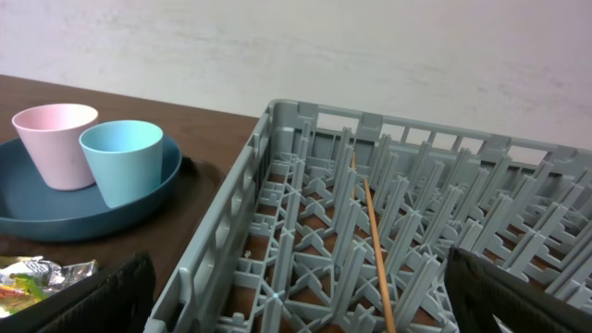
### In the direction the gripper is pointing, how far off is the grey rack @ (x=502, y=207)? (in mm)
194 millimeters

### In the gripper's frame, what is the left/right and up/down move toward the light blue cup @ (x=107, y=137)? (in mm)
204 millimeters to the left and 36 millimeters down

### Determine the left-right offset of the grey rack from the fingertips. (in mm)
218 millimeters to the right

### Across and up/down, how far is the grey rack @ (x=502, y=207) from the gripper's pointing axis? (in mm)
218 millimeters to the right and 98 millimeters down

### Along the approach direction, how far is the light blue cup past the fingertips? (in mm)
236 millimeters

